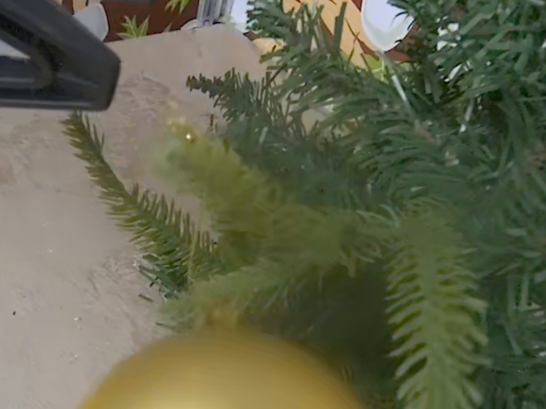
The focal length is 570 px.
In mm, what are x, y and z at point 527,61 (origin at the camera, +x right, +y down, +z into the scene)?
(76, -40, 183)

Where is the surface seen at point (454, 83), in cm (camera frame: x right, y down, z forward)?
(6.0, -3.8, 20.2)

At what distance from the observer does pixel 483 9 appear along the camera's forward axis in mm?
177

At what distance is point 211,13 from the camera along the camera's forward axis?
0.88 m

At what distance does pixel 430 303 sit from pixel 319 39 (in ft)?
0.32

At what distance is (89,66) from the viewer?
0.11 m

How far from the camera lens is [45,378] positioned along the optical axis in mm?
401

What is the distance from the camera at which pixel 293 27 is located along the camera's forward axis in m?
0.20

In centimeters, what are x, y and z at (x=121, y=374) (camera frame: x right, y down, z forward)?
(-2.5, 2.6, 9.1)

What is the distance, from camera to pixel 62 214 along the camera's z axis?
20.09 inches

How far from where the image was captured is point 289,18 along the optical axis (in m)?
0.20

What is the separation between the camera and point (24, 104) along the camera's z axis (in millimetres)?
121

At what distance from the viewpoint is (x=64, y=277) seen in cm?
46.5
